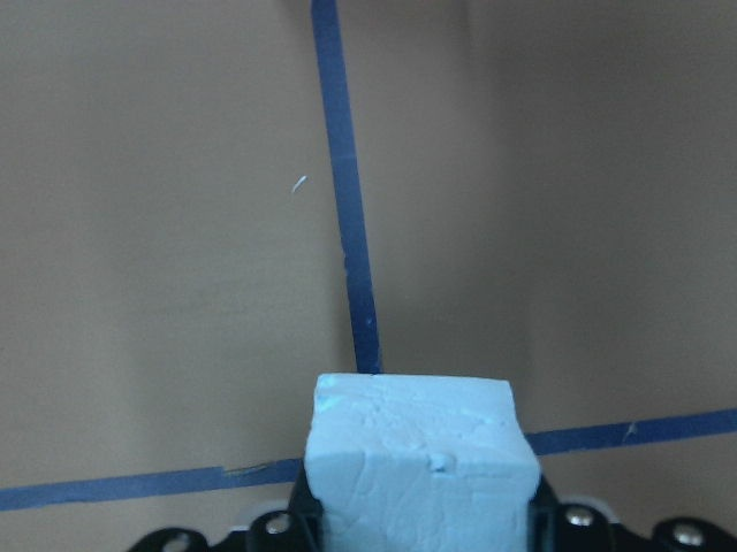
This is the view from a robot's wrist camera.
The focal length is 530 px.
Prompt: I'd like the distance from the camera to the spot at [329, 73]. Measure in m.
Response: 0.200

Prompt: Guess how far the spot at [188, 76] is from the lens. Measure in m.
Response: 0.201

Prompt: If you stretched a string from the spot at [408, 342] straight to the spot at [188, 76], how long would it be (m)?
Response: 0.132

